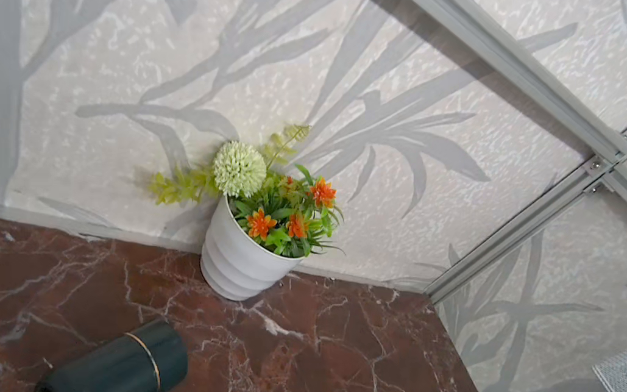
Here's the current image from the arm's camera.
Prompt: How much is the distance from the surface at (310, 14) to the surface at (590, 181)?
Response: ~57.9 cm.

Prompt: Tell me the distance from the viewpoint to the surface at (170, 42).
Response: ~40.0 cm.

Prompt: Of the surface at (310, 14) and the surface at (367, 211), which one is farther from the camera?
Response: The surface at (367, 211).

